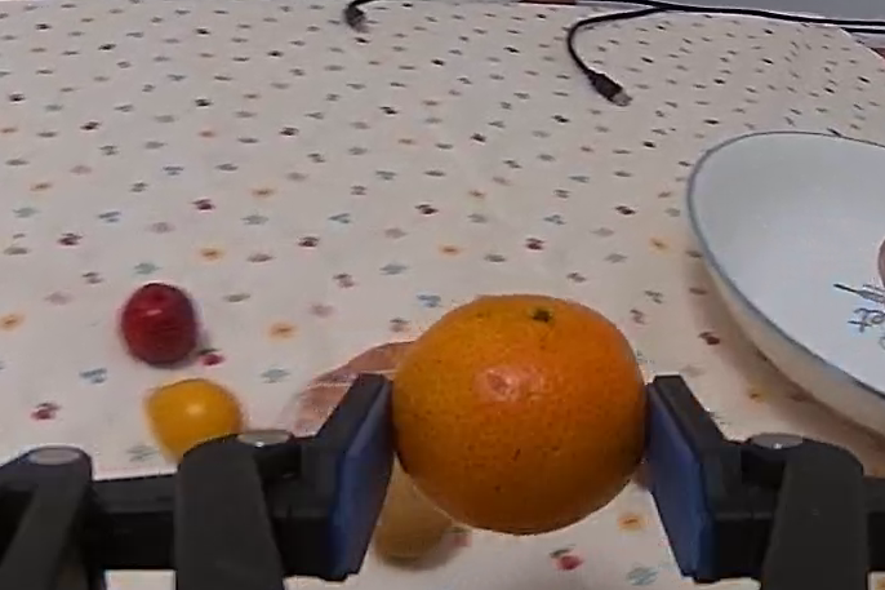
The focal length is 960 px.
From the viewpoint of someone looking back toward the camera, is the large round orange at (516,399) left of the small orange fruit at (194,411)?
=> yes
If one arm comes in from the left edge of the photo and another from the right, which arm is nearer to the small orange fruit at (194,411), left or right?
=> left
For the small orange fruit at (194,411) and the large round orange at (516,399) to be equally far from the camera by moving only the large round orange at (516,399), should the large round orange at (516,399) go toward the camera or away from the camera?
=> away from the camera
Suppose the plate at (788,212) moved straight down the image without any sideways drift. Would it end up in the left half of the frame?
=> no
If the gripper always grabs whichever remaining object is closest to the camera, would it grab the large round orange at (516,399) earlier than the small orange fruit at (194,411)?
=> yes
